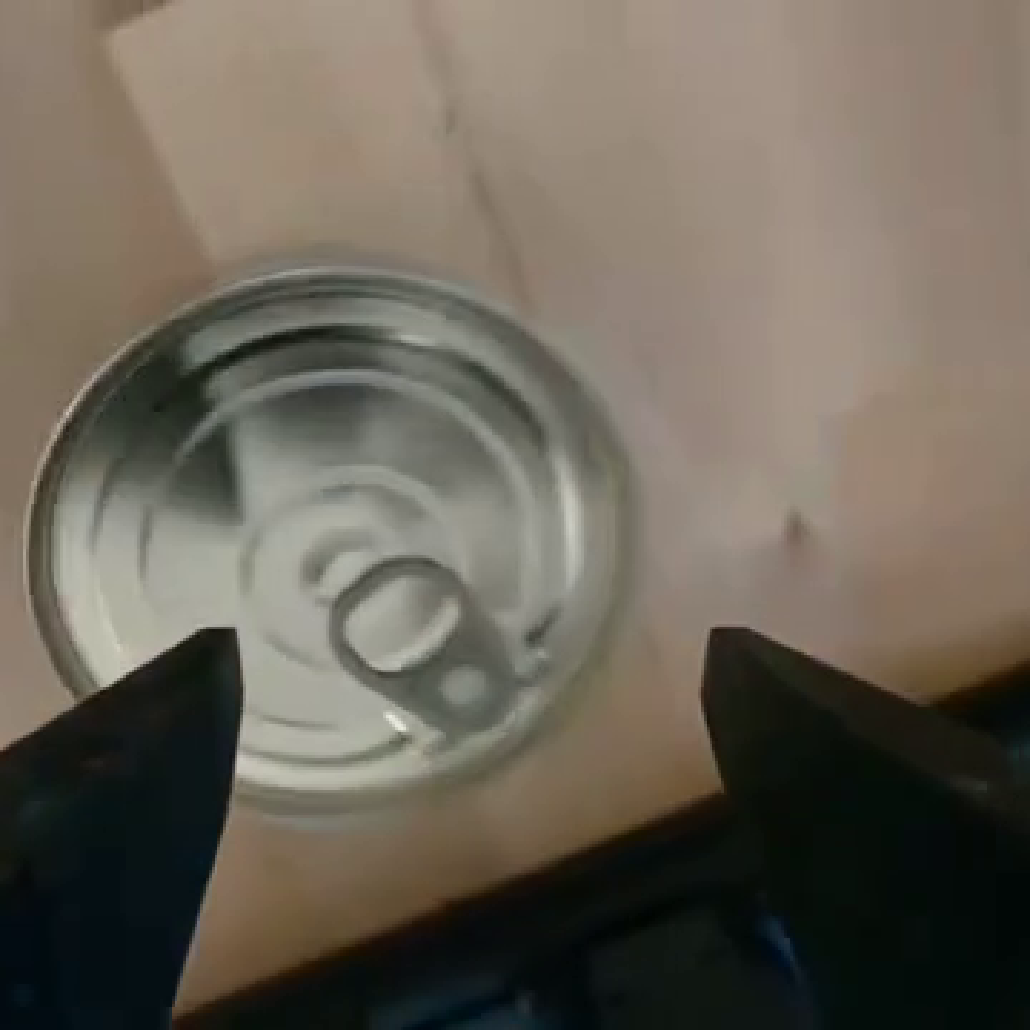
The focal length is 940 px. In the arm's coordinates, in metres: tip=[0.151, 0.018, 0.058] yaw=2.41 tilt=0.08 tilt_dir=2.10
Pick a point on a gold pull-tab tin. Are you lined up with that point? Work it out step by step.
Gold pull-tab tin: at (330, 530)
Going straight down, the gripper lands at: (431, 492)
Gap right in the picture ≈ -0.018 m
Gap up in the picture ≈ -0.005 m
Picture right, in the arm's axes = (cos(yaw), sin(yaw)) = (cos(2.41), sin(2.41)) = (-0.744, 0.668)
Picture up, in the arm's axes = (-sin(yaw), cos(yaw)) = (-0.668, -0.744)
Move = gap right * picture right + gap up * picture up = -0.018 * (-0.744, 0.668) + (-0.005) * (-0.668, -0.744) = (0.017, -0.008) m
Goal = tip + move = (0.151, 0.018) + (0.017, -0.008) = (0.168, 0.010) m
Length of the move = sqrt(0.017^2 + (-0.008)^2) = 0.019 m
Lined up (within 0.02 m)? 0.019 < 0.02, so yes
